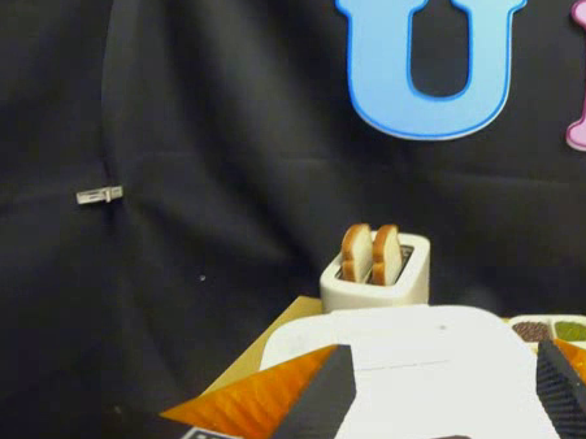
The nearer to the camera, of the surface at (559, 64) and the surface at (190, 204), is the surface at (559, 64).
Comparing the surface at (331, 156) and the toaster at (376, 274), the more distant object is the surface at (331, 156).
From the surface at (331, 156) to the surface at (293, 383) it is 25.1 inches.
